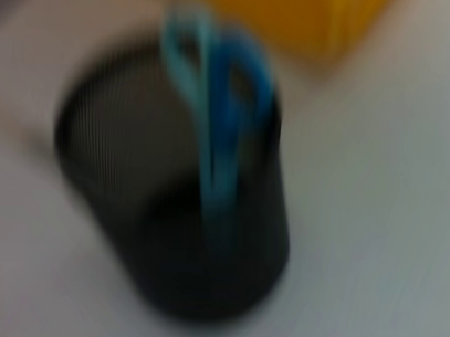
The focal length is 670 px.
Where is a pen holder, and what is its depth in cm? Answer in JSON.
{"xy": [125, 134], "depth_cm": 26.2}
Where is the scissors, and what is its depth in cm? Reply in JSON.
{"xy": [223, 117], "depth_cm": 24.6}
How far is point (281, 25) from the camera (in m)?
0.371
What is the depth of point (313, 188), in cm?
35.0
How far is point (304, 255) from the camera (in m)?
0.330
